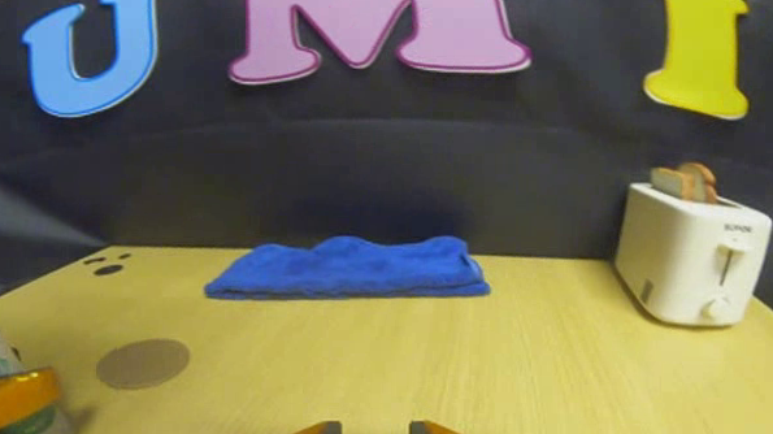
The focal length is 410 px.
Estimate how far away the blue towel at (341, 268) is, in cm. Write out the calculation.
Actual span ≈ 33.6 cm
Edges: (228, 268), (481, 268)
Apparent span = 481 - 228 = 253 px
Depth = focal length · actual span / apparent span = 410 · 33.6 / 253 = 54.5 cm
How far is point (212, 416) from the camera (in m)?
0.295
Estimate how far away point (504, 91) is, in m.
0.452
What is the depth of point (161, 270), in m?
0.598
